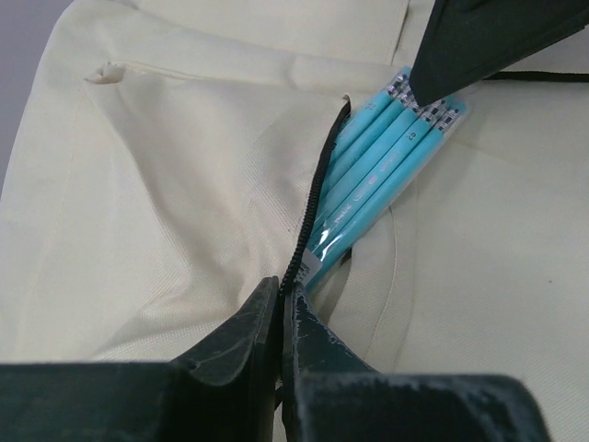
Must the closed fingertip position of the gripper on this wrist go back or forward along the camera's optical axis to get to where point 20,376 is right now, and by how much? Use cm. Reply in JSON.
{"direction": "back", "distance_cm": 11.5}

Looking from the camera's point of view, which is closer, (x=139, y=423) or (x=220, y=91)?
(x=139, y=423)

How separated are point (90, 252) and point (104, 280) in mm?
19

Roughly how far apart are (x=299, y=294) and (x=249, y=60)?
0.501 ft

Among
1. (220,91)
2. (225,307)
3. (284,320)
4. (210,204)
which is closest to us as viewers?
(284,320)

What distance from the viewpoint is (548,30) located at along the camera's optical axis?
0.12 metres

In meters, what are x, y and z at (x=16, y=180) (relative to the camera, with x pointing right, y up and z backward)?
(-0.158, 0.023, -0.227)

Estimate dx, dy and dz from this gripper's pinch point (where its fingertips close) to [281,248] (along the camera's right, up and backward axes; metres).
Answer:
(-0.002, 0.014, -0.010)

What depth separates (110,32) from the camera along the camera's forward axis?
0.24 meters

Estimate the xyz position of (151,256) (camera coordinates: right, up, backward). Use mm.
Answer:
(-63, -16, -177)

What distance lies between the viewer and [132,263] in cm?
18.4

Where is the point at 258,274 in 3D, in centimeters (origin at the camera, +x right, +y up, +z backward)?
(-1.5, -2.2, -16.4)

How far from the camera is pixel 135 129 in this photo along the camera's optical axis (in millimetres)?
205

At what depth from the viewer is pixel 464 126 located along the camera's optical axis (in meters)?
0.19

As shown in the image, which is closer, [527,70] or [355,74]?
[527,70]

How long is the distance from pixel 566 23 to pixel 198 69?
6.95 inches

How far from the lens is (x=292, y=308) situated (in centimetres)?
11.2

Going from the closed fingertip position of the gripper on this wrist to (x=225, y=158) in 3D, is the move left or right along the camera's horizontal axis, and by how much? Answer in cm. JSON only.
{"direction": "left", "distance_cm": 2.8}

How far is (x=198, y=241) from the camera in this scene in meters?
0.17

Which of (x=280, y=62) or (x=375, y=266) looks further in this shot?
(x=280, y=62)

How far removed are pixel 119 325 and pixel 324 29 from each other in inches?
7.34

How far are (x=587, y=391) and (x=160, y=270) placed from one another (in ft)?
0.59

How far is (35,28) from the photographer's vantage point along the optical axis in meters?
0.37

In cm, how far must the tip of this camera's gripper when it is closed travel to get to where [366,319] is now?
4.0

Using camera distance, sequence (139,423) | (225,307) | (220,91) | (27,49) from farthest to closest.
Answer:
(27,49) → (220,91) → (225,307) → (139,423)

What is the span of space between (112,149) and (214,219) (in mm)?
76

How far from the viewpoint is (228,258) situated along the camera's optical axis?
0.564 ft
